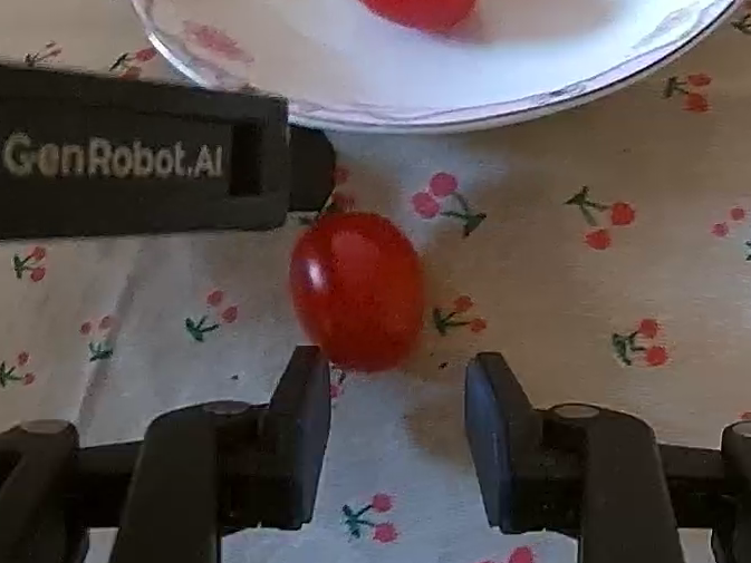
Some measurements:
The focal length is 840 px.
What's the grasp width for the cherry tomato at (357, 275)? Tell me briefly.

roughly 28 millimetres

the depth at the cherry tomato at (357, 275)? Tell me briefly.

Somewhere near 169 millimetres.

